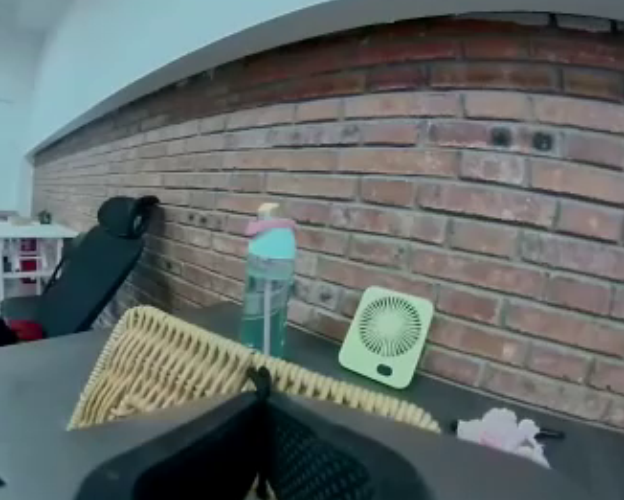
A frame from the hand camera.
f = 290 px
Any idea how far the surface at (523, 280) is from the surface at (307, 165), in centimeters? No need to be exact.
about 49 centimeters
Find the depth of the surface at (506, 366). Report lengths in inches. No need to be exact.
about 18 inches
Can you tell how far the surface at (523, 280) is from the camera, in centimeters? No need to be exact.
about 45 centimeters
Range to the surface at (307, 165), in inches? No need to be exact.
about 26 inches
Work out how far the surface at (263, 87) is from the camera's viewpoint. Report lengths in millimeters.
about 709 millimeters
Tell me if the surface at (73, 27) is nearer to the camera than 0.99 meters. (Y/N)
N
